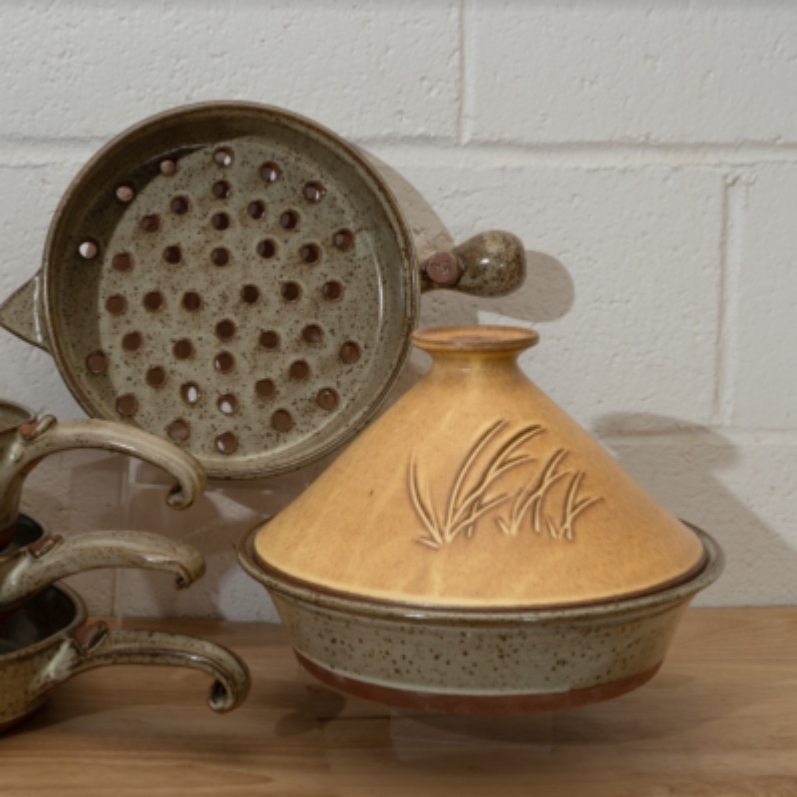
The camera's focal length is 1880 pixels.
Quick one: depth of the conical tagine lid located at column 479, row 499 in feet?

3.7

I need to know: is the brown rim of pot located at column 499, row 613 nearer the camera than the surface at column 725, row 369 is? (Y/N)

Y.

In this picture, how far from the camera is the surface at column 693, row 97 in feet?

4.7

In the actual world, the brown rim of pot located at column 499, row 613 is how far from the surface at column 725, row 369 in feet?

1.6

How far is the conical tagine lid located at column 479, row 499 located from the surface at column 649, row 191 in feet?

1.4

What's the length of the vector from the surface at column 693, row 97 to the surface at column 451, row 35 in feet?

0.6

